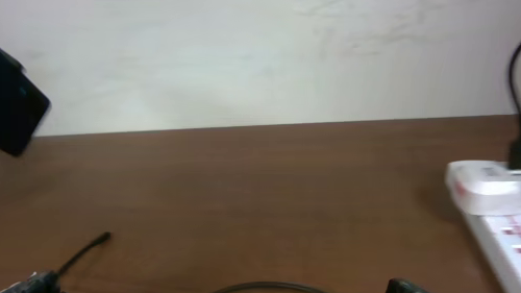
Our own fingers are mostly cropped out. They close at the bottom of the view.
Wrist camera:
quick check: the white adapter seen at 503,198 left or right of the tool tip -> Should be right.
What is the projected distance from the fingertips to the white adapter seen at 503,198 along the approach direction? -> About 187 millimetres, forward only.
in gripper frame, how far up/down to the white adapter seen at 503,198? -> You'd move 76 millimetres down.
